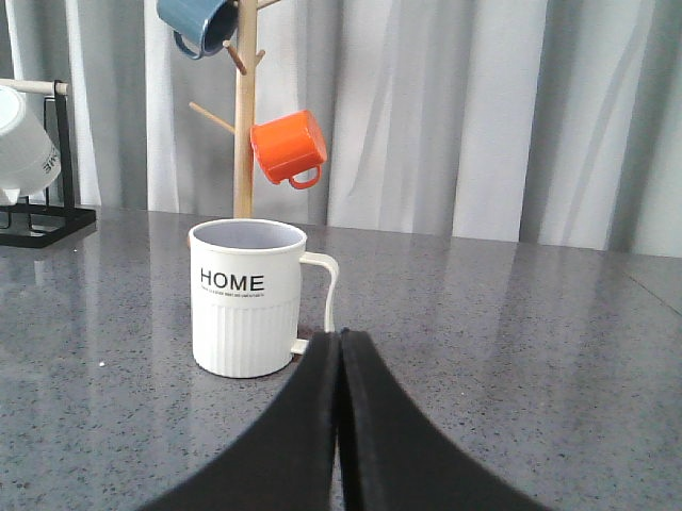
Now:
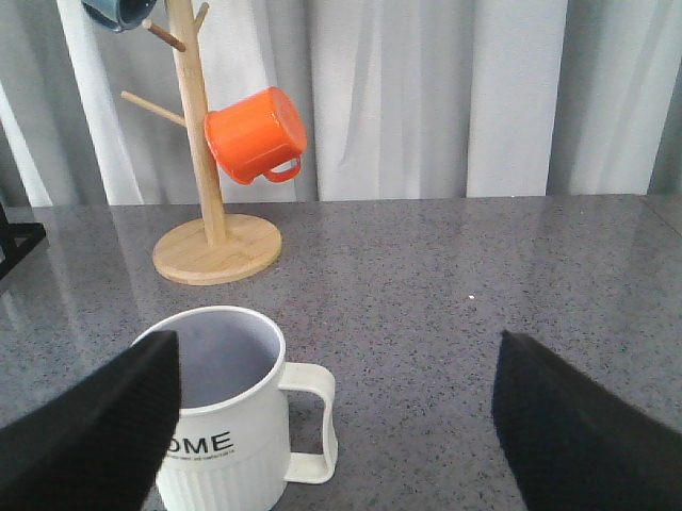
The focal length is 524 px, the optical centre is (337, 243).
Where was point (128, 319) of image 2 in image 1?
[165, 270]
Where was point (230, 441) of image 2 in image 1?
[263, 285]
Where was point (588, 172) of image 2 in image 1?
[554, 229]
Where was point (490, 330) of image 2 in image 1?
[461, 306]
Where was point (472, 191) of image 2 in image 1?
[456, 232]
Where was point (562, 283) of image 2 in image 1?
[523, 289]
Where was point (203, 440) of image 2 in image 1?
[244, 278]
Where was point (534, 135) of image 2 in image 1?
[509, 188]
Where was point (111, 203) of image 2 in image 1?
[150, 209]
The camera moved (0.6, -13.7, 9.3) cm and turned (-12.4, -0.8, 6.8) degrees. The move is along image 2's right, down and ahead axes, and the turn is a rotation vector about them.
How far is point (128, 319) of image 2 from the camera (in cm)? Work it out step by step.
Same point in image 1: (165, 270)
Lens distortion: small
Without the rotation = (165, 270) rotated by (12.4, 0.8, -6.8) degrees = (169, 176)
Disparity in y = 176 - 319 = -143 px
Pixels from centre = 176 - 243 = -67 px
Depth = (focal length * move down - pixels from centre * move ahead) / disparity = (524 * (-13.7) - (-67) * 9.3) / (-143) = (-7178.8 - (-623.1)) / (-143) = -6555.7 / (-143) = 45.8 cm
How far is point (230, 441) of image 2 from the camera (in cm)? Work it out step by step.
Same point in image 1: (263, 285)
Lens distortion: small
Without the rotation = (263, 285) rotated by (12.4, 0.8, -6.8) degrees = (269, 179)
Disparity in y = 179 - 441 = -262 px
Pixels from centre = 179 - 243 = -64 px
Depth = (focal length * move down - pixels from centre * move ahead) / disparity = (524 * (-13.7) - (-64) * 9.3) / (-262) = (-7178.8 - (-595.2)) / (-262) = -6583.6 / (-262) = 25.1 cm
